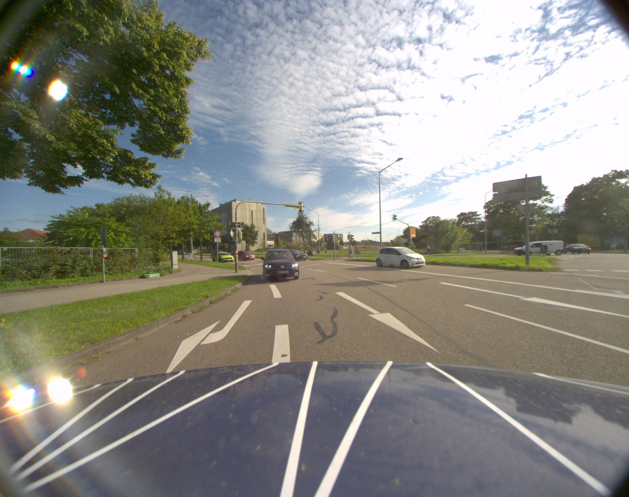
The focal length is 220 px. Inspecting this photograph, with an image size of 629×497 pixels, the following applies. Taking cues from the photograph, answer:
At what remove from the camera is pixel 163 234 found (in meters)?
23.9

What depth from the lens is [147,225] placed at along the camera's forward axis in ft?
67.5

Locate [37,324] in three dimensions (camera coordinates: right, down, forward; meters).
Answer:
(-6.52, 1.71, 5.17)

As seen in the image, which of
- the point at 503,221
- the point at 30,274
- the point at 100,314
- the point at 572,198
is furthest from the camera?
the point at 503,221

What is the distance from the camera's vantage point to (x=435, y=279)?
10571 mm

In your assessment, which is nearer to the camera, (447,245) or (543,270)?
(543,270)

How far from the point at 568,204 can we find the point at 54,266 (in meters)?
82.0

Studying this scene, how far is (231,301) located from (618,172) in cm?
7230

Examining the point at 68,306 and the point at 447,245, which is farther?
the point at 447,245

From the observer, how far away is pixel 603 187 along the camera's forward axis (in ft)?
141

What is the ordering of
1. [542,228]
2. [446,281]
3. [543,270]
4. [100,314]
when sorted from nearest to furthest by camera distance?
[100,314]
[446,281]
[543,270]
[542,228]

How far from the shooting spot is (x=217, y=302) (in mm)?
7295

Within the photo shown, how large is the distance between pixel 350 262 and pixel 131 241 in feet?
63.5

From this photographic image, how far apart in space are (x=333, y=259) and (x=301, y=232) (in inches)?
1198

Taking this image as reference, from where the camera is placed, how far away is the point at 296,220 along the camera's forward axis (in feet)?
179

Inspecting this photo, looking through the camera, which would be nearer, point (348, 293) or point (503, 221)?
point (348, 293)

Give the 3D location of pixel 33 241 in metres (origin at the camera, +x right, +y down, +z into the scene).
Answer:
(-21.94, -0.75, 17.20)

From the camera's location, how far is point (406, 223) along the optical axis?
3564 cm

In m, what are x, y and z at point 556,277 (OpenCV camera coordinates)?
(10.62, 1.16, 9.76)

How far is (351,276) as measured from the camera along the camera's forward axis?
1270 centimetres

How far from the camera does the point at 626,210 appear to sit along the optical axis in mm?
40108

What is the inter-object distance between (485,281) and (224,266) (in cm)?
2009

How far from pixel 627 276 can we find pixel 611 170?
196ft
